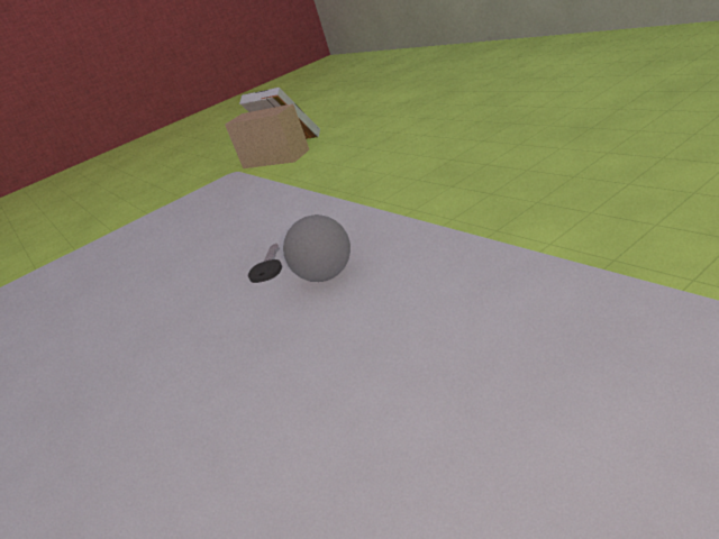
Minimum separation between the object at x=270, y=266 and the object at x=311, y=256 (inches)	0.9
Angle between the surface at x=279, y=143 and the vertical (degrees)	0
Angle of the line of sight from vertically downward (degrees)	62
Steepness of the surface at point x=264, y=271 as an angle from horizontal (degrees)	2
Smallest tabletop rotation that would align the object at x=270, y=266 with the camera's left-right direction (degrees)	85
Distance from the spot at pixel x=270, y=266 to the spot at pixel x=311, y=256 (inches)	2.5
